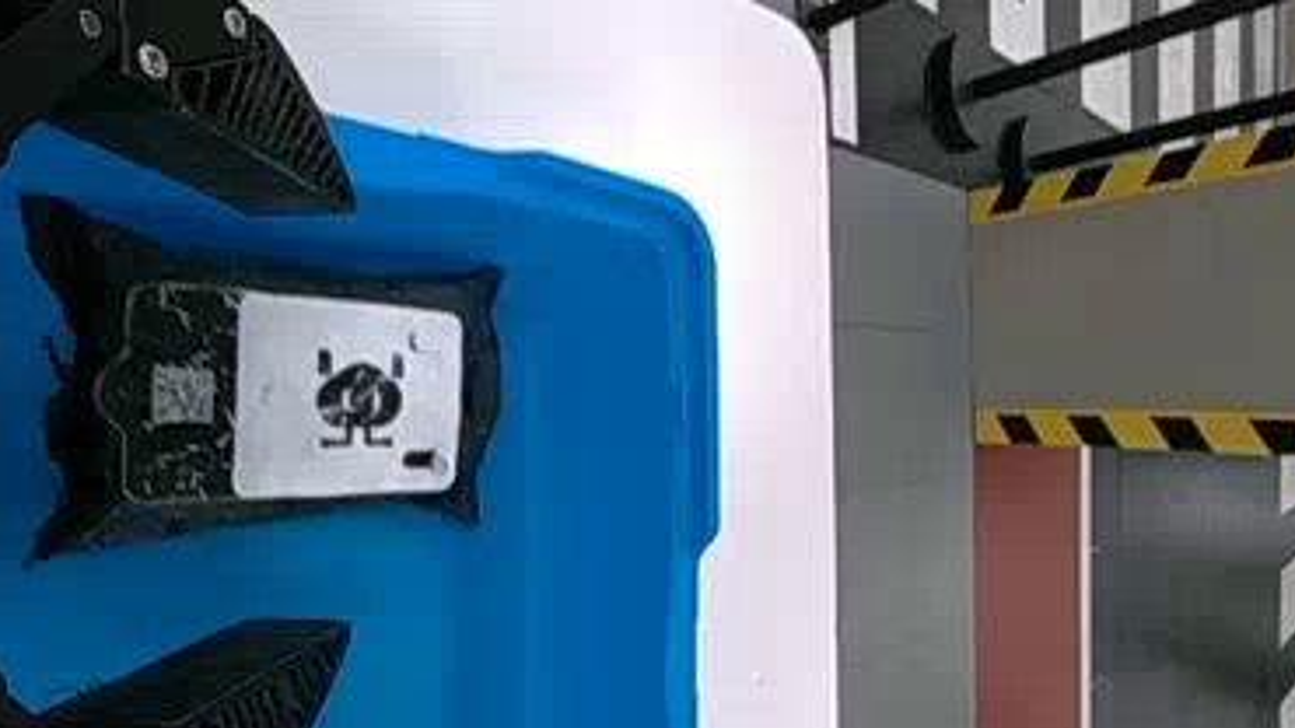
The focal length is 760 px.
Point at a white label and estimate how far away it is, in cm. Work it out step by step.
Position in the image: (348, 362)
Edge pixels: (239, 396), (459, 406)
Apparent size = √((459 - 239)² + (406 - 396)²) = 220 px
Real size ≈ 6.3 cm
Depth = focal length · real size / apparent size = 760 · 6.3 / 220 = 21.8 cm
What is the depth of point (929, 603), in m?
2.055
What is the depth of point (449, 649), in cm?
28.0
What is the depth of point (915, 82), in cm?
200.7
